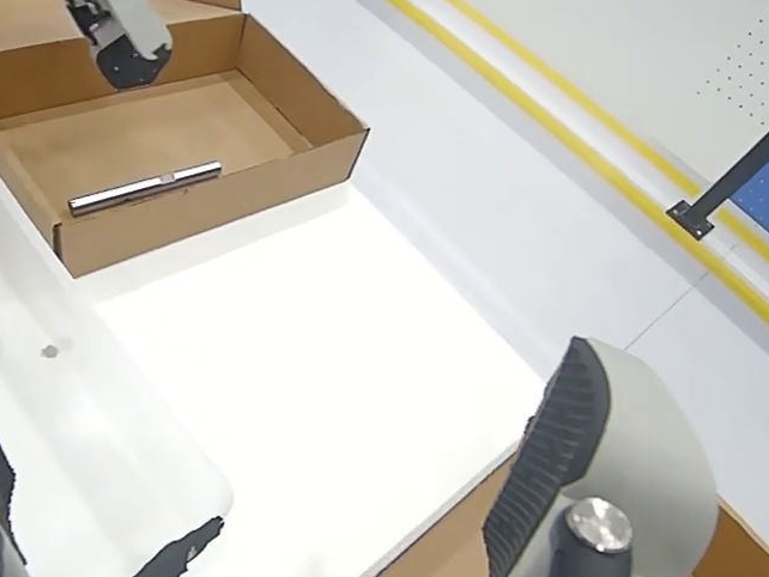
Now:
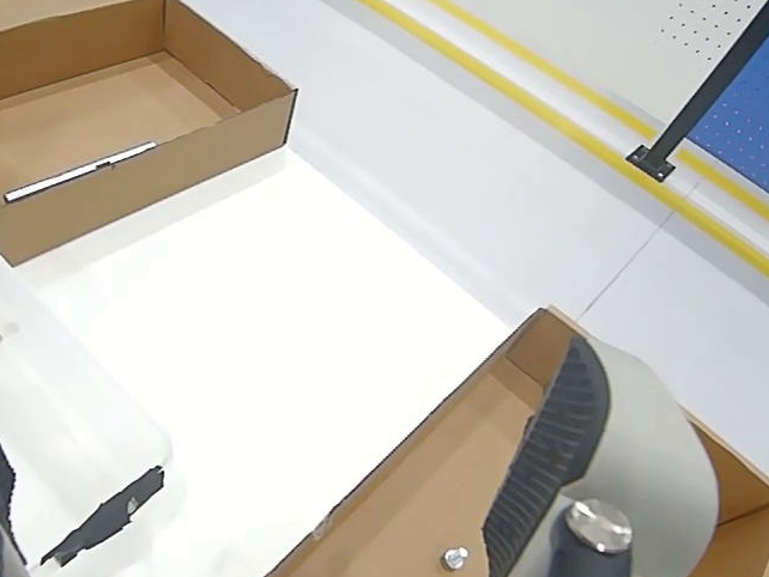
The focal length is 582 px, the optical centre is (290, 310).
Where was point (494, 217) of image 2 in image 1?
[527, 257]
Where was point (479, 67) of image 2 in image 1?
[528, 103]
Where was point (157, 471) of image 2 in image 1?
[217, 521]
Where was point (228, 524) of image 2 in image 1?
[266, 569]
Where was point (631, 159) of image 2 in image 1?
[671, 213]
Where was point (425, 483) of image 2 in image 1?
[461, 548]
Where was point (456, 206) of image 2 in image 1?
[491, 242]
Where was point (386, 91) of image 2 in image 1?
[433, 117]
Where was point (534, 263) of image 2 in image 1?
[563, 309]
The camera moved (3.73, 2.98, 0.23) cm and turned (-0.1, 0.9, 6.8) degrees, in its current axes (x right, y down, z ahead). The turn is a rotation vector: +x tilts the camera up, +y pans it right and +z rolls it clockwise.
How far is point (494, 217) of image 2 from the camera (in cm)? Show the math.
In image 1: (527, 257)
Lens distortion: small
Corrected for the turn = (527, 257) rotated by (0.1, -0.9, -6.8) degrees = (509, 229)
Shift in x = 509 - 494 = 15 px
Pixels from centre = 509 - 290 = 219 px
Depth = (focal length * move right - pixels from centre * move ahead) / shift = (582 * 3.73 - 219 * 0.23) / 15 = (2170.86 - 50.37) / 15 = 2120.49 / 15 = 141.4 cm
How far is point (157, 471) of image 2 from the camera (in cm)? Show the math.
In image 1: (217, 521)
Lens distortion: small
Corrected for the turn = (217, 521) rotated by (0.1, -0.9, -6.8) degrees = (233, 528)
Shift in x = 233 - 157 = 76 px
Pixels from centre = 233 - 290 = -57 px
Depth = (focal length * move right - pixels from centre * move ahead) / shift = (582 * 3.73 - (-57) * 0.23) / 76 = (2170.86 - (-13.11)) / 76 = 2183.97 / 76 = 28.7 cm
